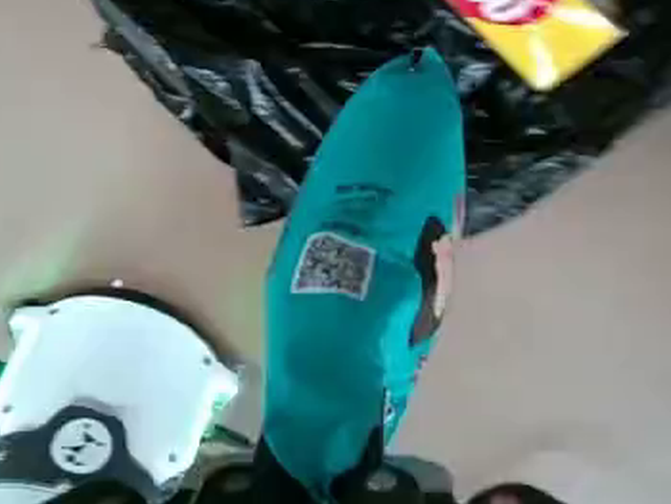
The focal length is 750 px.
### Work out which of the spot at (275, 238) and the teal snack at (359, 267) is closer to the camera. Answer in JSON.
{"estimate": "teal snack at (359, 267)"}

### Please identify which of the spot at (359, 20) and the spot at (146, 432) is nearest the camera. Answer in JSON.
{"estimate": "spot at (359, 20)"}

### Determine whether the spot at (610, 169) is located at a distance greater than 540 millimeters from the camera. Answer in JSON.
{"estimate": false}

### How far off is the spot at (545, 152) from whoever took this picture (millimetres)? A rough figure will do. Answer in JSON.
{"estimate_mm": 340}

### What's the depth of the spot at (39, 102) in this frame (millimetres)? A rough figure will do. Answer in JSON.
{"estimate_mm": 445}

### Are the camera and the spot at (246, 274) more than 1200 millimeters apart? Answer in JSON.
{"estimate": false}

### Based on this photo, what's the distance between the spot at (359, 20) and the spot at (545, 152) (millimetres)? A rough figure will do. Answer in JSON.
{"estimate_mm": 110}

